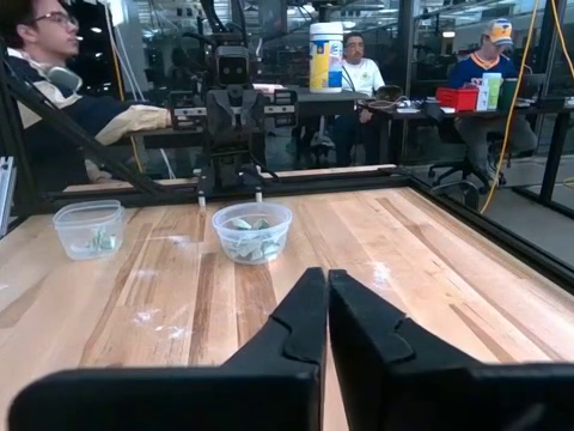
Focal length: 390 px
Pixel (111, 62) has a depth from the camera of 116.2 inches.
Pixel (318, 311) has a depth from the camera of 3.0 inches.
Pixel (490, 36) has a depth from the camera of 87.3 inches.
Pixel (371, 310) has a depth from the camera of 3.0 inches.
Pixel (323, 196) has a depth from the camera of 28.4 inches.
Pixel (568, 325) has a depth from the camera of 13.9 inches.
